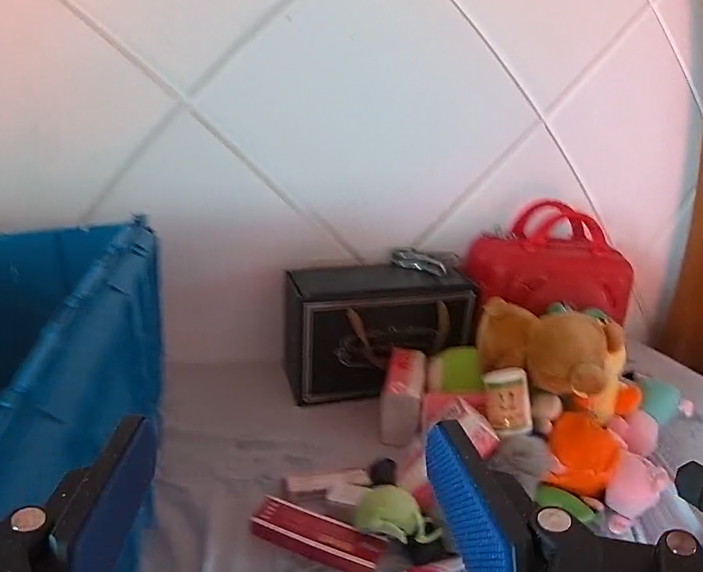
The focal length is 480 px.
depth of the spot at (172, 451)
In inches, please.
22.6
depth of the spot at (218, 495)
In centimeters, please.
51.2
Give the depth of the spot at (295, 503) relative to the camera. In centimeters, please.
51.3
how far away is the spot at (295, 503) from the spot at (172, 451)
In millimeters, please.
187
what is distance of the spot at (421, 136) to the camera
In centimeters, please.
72.5
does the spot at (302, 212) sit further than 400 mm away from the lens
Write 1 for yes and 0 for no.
1
